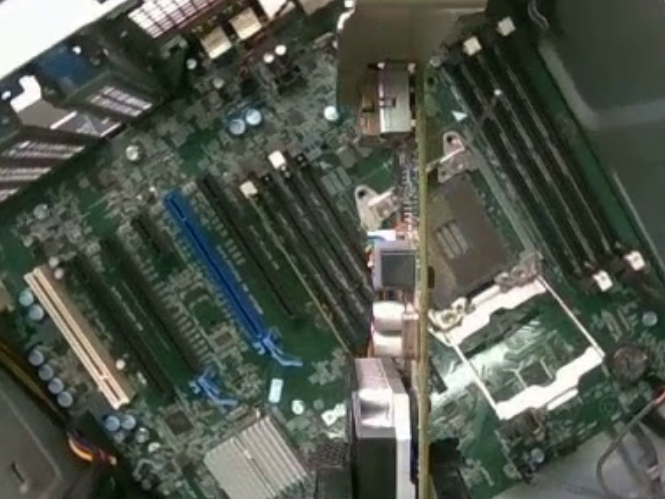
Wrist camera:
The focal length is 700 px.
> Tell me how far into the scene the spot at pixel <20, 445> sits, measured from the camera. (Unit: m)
Roughly 0.341 m.
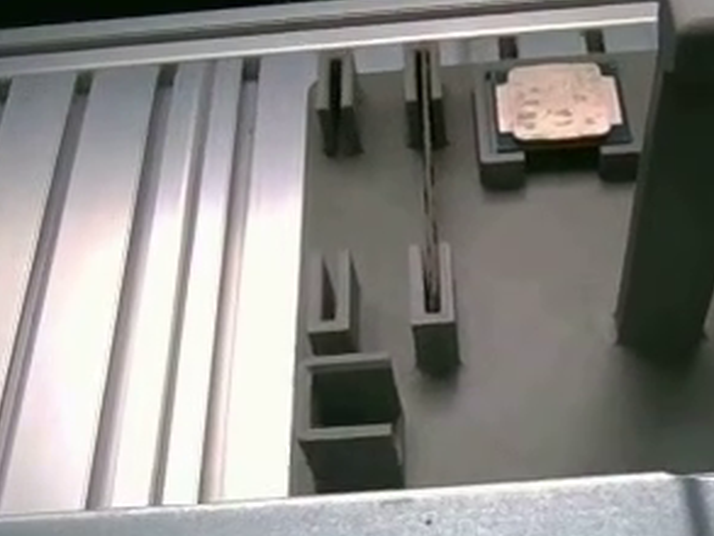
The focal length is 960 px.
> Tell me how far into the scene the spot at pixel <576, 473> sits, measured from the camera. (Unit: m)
Roughly 0.312 m.
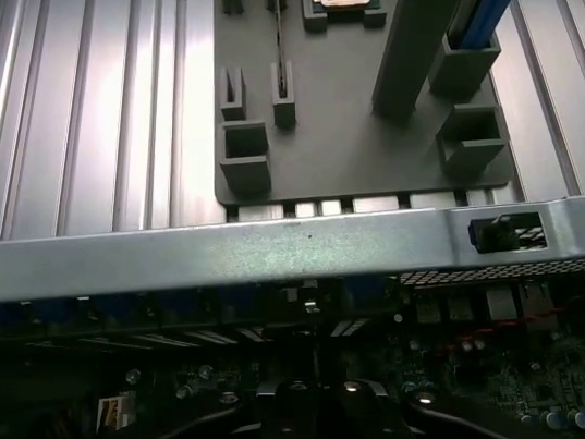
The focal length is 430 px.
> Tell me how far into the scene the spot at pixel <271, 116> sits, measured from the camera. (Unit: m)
Roughly 0.319 m.
